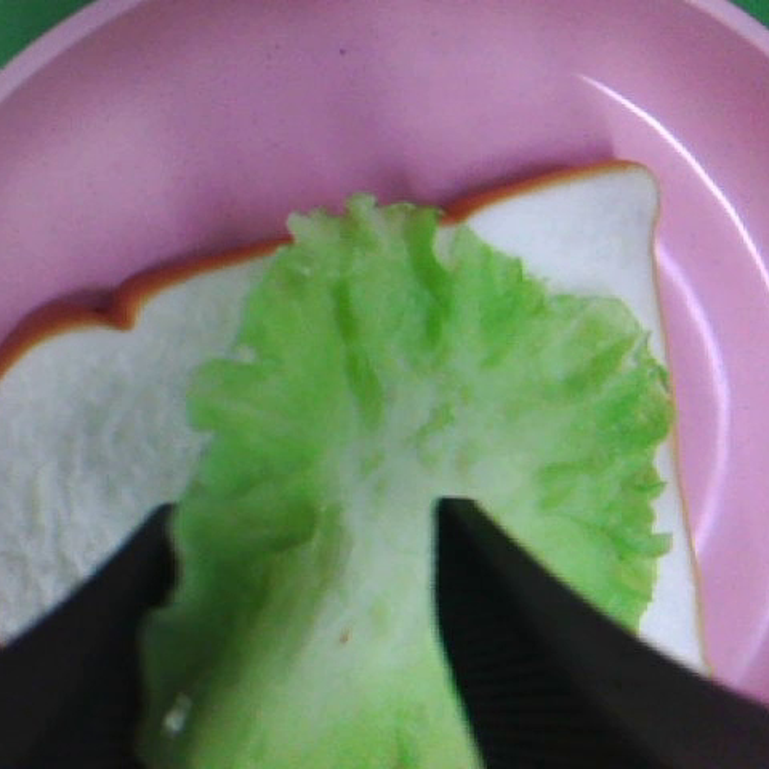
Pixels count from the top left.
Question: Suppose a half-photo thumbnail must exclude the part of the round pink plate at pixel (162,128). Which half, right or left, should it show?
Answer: right

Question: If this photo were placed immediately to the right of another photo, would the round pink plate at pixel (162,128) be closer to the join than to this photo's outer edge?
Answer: yes

